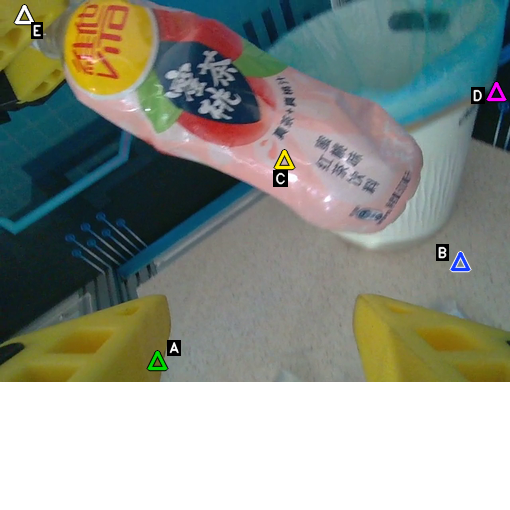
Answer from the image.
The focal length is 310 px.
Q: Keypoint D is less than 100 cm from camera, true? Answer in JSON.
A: {"result": true}
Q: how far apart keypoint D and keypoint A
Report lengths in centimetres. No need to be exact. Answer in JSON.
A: {"result_cm": 62}
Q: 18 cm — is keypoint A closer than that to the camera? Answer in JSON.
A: {"result": true}
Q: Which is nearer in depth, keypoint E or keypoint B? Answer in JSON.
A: {"result": "keypoint E"}
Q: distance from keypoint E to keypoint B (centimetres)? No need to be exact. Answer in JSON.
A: {"result_cm": 54}
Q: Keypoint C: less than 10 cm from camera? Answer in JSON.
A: {"result": false}
